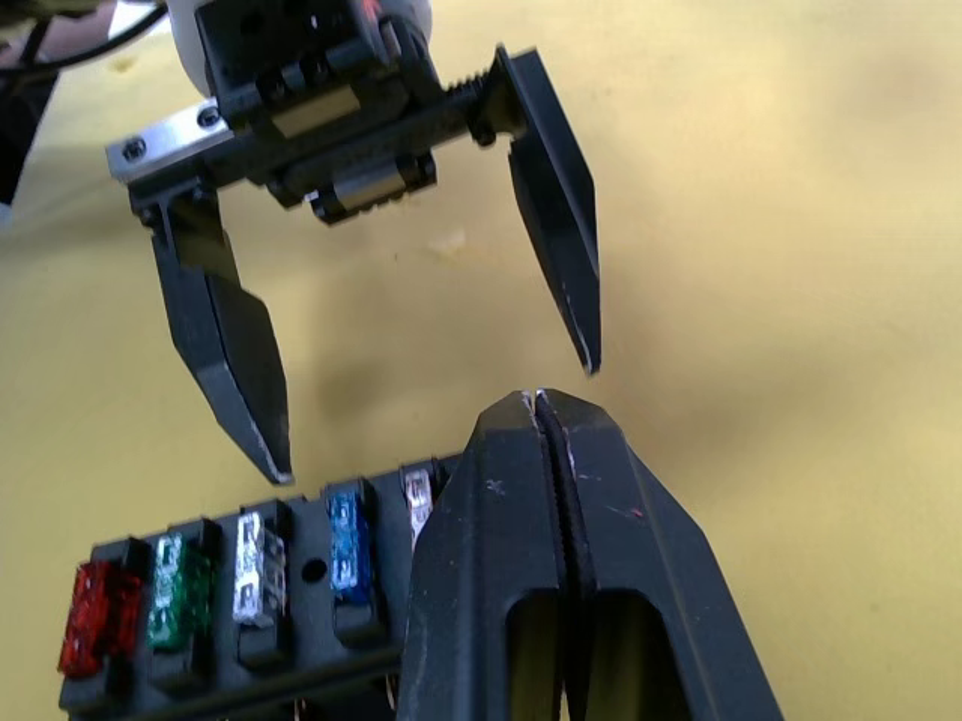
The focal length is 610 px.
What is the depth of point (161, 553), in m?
0.11
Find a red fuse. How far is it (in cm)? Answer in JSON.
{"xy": [101, 622], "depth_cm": 10.5}
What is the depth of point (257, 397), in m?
0.13
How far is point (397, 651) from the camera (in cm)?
9.9
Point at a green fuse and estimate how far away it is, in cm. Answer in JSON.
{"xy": [182, 570], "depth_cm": 10.7}
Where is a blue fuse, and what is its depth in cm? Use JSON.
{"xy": [352, 579], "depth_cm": 9.8}
